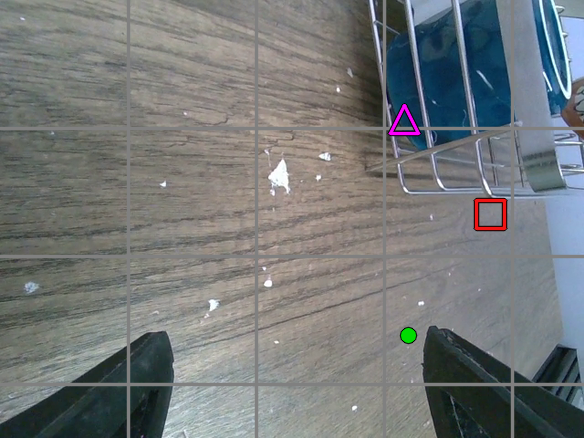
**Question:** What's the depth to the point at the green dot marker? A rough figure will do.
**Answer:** 27 centimetres.

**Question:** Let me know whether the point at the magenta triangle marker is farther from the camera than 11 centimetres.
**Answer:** Yes.

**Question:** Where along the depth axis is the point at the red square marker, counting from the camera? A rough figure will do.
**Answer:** 43 centimetres.

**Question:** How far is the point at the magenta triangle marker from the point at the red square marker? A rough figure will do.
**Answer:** 26 centimetres.

